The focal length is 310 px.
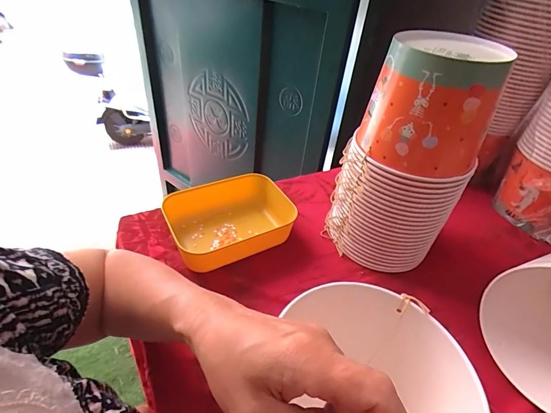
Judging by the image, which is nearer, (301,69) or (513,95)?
(513,95)

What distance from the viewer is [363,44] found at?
62.4 centimetres

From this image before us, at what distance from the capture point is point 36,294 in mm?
239

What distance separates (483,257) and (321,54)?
1.564 feet

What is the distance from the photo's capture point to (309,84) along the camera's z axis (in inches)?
27.31

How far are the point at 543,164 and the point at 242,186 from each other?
20.22 inches

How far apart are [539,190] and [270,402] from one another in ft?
2.022

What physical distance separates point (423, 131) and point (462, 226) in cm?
31.1

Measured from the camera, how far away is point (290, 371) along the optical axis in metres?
0.167

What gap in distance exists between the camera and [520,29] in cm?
52.0

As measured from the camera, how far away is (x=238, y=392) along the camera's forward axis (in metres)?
0.177

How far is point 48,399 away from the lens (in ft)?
0.665

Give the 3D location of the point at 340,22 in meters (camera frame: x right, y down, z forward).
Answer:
(0.120, -0.345, 0.580)

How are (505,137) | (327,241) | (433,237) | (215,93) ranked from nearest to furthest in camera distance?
(433,237) → (327,241) → (505,137) → (215,93)

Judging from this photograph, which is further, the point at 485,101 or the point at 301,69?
the point at 301,69

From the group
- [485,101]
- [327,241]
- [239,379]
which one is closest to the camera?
[239,379]

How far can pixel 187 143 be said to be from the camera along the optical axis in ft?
3.867

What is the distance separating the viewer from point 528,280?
448mm

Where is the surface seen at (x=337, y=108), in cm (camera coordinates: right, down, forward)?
(13.5, -21.6, 68.4)

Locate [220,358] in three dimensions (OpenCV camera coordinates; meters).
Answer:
(-0.033, 0.090, 0.190)

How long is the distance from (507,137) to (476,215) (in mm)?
161

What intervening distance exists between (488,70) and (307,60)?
42.3 centimetres

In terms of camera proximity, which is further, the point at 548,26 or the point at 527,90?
the point at 527,90
